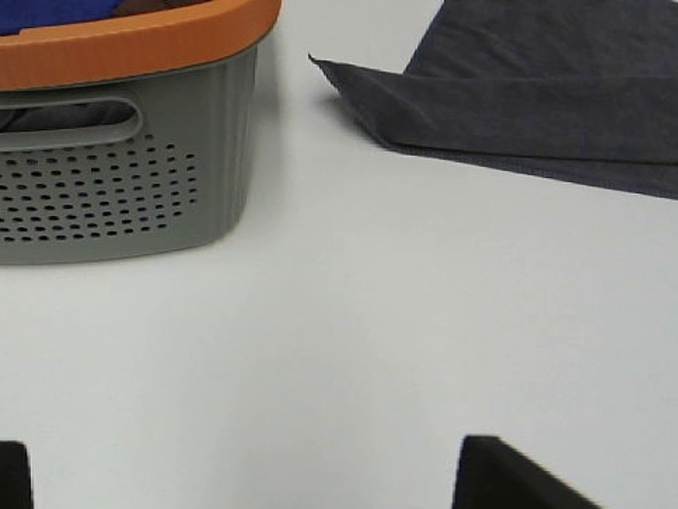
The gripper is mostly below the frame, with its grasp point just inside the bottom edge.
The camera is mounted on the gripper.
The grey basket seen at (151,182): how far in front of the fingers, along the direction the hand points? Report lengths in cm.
approximately 28.6 centimeters
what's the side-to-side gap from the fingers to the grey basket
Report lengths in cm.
left by 4.6 centimeters
